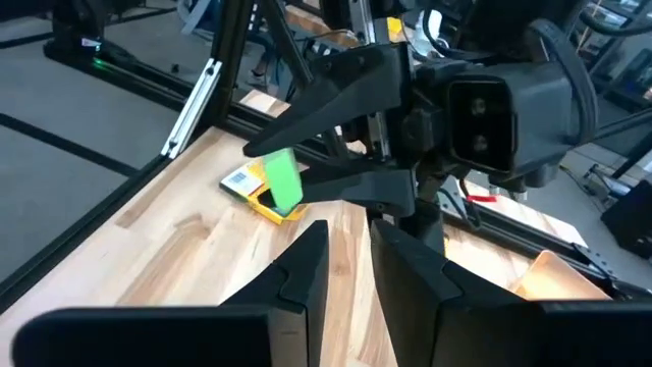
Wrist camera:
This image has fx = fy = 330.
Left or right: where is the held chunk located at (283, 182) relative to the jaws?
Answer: Looks like left.
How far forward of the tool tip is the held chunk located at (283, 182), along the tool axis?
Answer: Looks like 31 millimeters.
